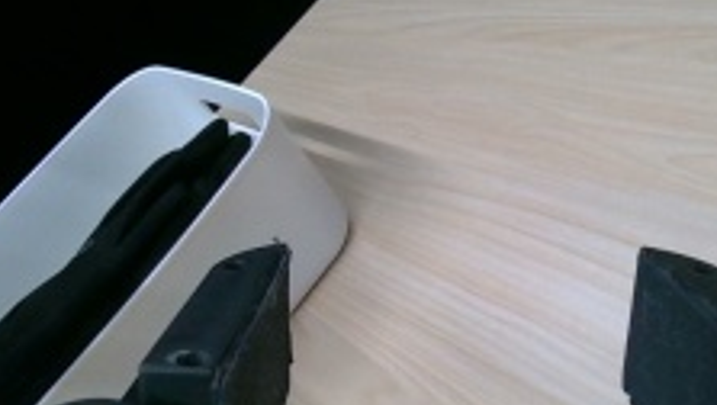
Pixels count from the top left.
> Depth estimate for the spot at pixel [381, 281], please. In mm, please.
roughly 380mm
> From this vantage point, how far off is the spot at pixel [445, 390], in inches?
roughly 12in
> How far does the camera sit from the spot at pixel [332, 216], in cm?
roughly 40cm
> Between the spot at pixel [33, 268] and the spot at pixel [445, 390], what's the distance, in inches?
roughly 12in
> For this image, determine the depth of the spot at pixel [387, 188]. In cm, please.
roughly 43cm
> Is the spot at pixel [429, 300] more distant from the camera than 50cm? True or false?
false
